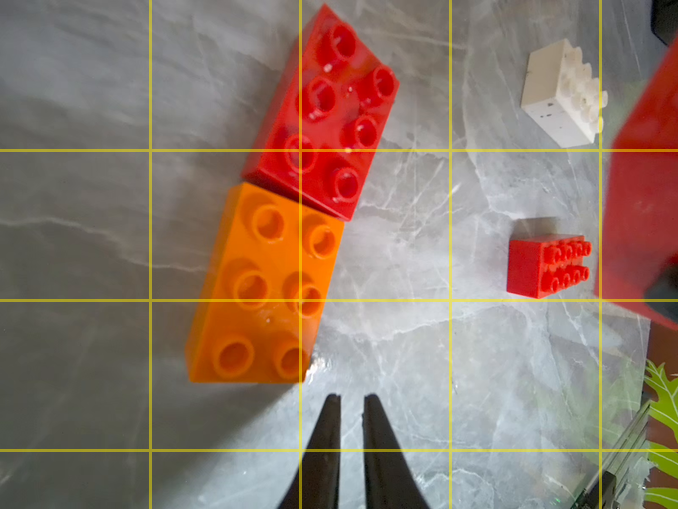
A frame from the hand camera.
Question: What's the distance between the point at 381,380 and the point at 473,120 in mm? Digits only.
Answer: 131

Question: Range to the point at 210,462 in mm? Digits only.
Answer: 95

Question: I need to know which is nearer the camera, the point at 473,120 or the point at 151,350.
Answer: point at 151,350

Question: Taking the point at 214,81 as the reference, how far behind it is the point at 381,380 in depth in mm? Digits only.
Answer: 47

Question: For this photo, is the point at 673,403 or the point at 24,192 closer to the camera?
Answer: point at 24,192

